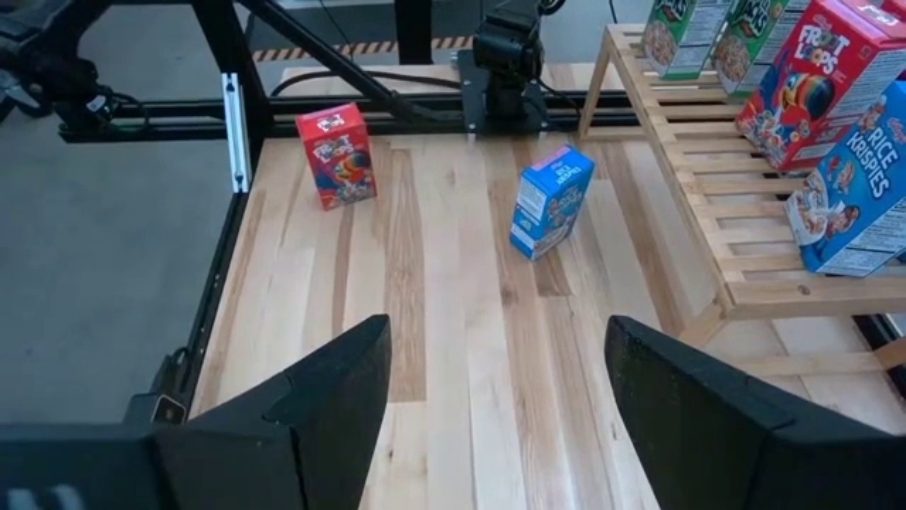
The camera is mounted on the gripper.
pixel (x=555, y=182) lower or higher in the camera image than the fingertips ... Higher.
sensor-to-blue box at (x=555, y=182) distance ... 477 mm.
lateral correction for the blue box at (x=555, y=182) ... Right 92 mm.
